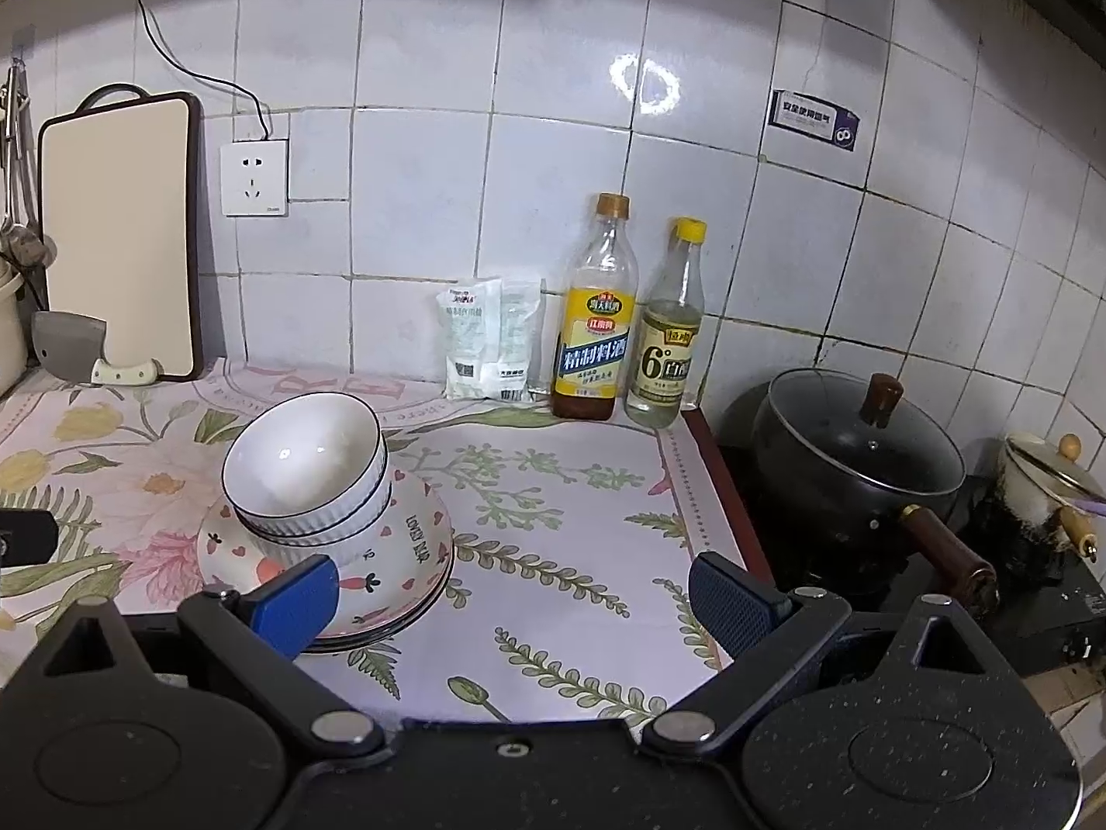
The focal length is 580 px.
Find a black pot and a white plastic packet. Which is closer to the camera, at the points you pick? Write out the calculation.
Black pot: at (863, 472), depth ≈ 49.2 cm
White plastic packet: at (489, 320), depth ≈ 64.6 cm
Comparison: 49.2 < 64.6
Closer to the camera: black pot
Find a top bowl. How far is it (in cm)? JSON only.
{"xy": [308, 465], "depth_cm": 40.8}
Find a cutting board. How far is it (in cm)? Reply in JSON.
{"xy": [118, 167], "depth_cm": 53.3}
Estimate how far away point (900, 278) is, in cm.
62.0
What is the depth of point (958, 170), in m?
0.53
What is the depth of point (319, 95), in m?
0.53
